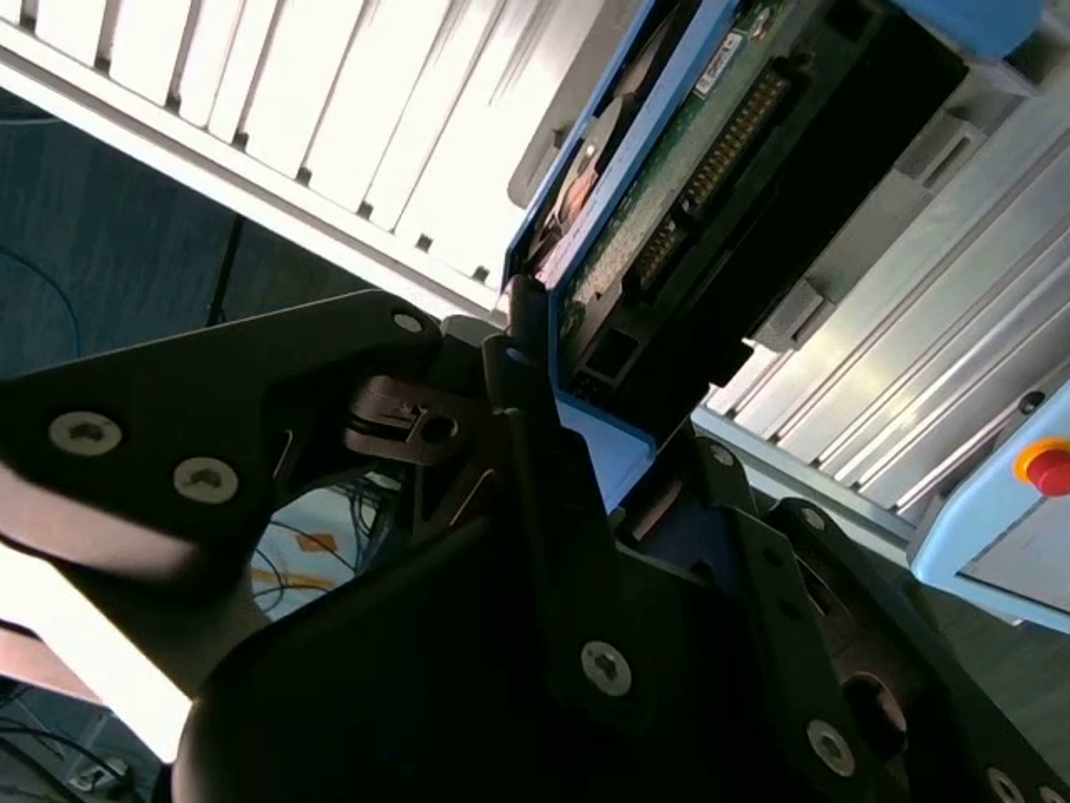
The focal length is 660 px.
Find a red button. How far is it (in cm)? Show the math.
Position in the image: (1049, 469)
Edge pixels: (1048, 450), (1048, 496)
Apparent size = 496 - 450 = 46 px
Physical size ~ 2.8 cm
Distance = focal length * physical size / apparent size = 660 * 2.8 / 46 = 40.2 cm
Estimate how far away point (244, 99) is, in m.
0.371
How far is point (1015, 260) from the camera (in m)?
0.396
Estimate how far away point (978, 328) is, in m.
0.421
